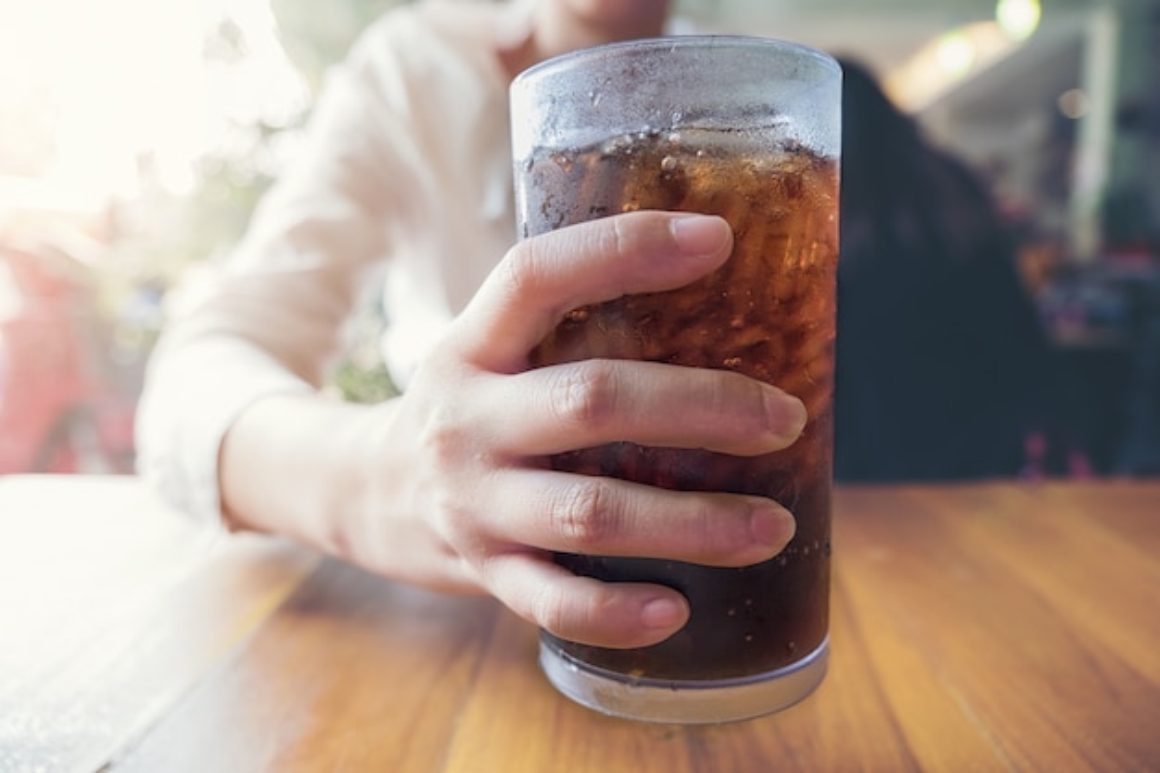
<question>Guess the length of the dark cola drink at column 723, row 319. Report lengths in m.</question>
<answer>0.150 m.</answer>
<question>How wide do my fingers need to spread to hold the dark cola drink at column 723, row 319? Report lengths in m.</question>
<answer>0.065 m.</answer>
